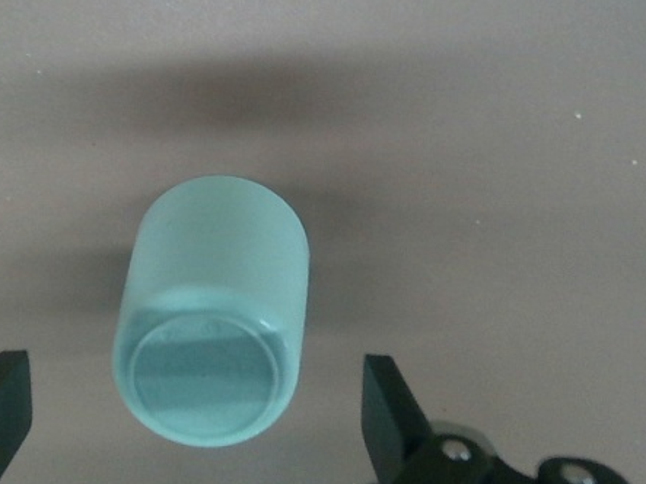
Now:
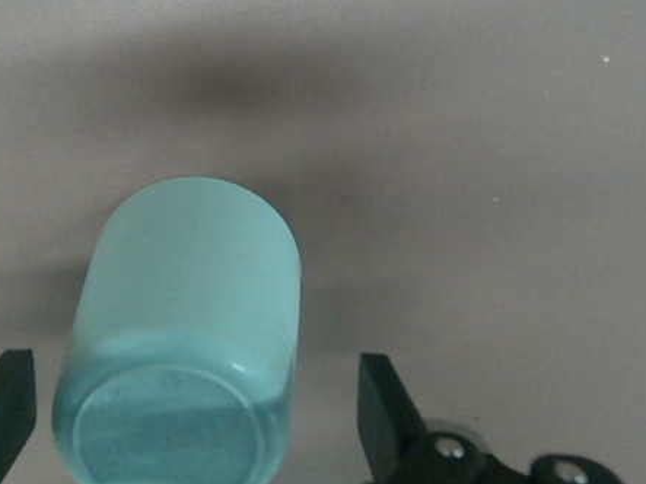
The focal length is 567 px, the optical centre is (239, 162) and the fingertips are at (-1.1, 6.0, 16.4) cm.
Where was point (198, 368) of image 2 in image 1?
[233, 319]
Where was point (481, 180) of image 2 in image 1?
[468, 202]
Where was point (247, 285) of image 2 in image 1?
[270, 263]
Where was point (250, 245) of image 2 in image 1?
[272, 231]
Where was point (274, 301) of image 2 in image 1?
[291, 279]
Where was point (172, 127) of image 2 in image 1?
[211, 134]
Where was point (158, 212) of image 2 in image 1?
[195, 201]
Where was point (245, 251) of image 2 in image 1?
[268, 237]
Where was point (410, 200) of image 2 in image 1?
[407, 211]
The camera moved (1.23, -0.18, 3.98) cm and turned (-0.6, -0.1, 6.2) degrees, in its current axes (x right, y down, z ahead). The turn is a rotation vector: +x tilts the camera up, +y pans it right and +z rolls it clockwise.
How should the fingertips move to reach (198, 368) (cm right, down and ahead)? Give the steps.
In image 1: (233, 319)
Lens distortion: small
Corrected for the turn = (233, 319) rotated by (0.6, 0.1, -6.2) degrees = (251, 312)
Parallax in y = 312 - 368 = -56 px
Pixels from centre = 312 - 162 = 150 px
Depth = (focal length * move down - pixels from centre * move ahead) / parallax = (567 * (-0.18) - 150 * 3.98) / (-56) = (-102.06 - 597) / (-56) = -699.06 / (-56) = 12.5 cm
Right of the camera = (x - centre x) * depth / focal length = (198 - 239) * 12.5 / 567 = -0.9 cm
Down from the camera = (y - centre y) * depth / focal length = (368 - 162) * 12.5 / 567 = 4.5 cm
Offset = (right, down, depth) - fingertips = (-0.9, 4.5, 12.5) - (-1.1, 6.0, 16.4) = (0.2, -1.5, -3.9) cm
Between the fingers? no
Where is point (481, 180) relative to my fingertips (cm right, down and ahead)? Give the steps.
In image 1: (468, 202)
Lens distortion: small, but the point shifts too little to triangulate reliably
Estimated depth ~ 19.6 cm
Right of the camera = (x - centre x) * depth / focal length = (481 - 239) * 19.6 / 567 = 8.4 cm
Down from the camera = (y - centre y) * depth / focal length = (180 - 162) * 19.6 / 567 = 0.6 cm
Offset = (right, down, depth) - fingertips = (8.4, 0.6, 19.6) - (-1.1, 6.0, 16.4) = (9.5, -5.4, 3.2) cm
Between the fingers? no
